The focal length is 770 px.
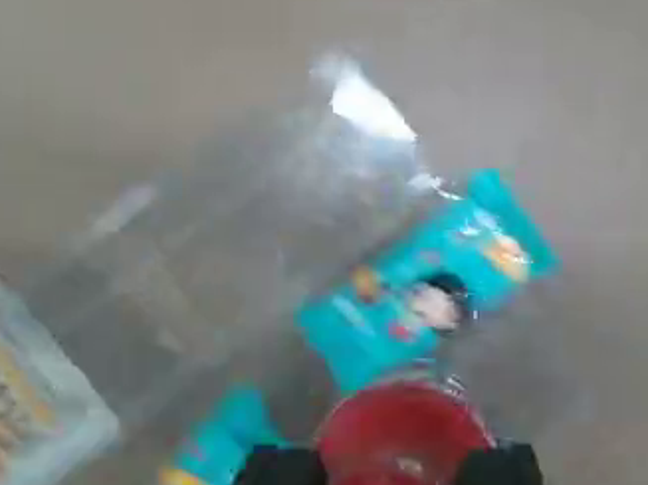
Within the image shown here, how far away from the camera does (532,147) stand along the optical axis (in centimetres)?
46.9

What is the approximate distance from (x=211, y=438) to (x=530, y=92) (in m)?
0.276

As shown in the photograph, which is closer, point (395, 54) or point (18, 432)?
point (18, 432)

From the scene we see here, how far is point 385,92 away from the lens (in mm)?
482

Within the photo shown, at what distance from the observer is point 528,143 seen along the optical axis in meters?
0.470

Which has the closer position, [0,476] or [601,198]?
[0,476]

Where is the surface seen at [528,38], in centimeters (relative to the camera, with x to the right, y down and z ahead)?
(12.7, -12.8, 46.4)

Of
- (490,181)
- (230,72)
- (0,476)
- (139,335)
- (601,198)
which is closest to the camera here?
(0,476)

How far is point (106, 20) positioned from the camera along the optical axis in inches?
20.01

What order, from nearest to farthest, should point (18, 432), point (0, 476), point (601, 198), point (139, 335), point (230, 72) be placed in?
point (0, 476) < point (18, 432) < point (139, 335) < point (601, 198) < point (230, 72)

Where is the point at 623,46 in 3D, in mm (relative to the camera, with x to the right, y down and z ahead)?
(186, -123, 455)

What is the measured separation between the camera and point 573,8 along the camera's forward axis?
458mm

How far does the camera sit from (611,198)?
463 millimetres

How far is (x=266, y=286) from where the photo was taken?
42.7 cm

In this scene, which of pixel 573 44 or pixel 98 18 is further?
pixel 98 18

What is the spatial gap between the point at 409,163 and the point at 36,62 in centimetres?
28.8

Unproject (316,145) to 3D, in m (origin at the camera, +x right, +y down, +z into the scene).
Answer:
(-0.003, -0.048, 0.386)

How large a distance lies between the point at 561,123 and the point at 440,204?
144mm

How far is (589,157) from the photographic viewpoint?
0.464 metres

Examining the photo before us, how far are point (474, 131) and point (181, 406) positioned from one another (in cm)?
24.1

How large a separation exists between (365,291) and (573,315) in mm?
178

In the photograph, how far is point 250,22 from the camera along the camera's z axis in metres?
0.493

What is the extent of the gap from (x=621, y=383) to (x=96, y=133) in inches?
14.68
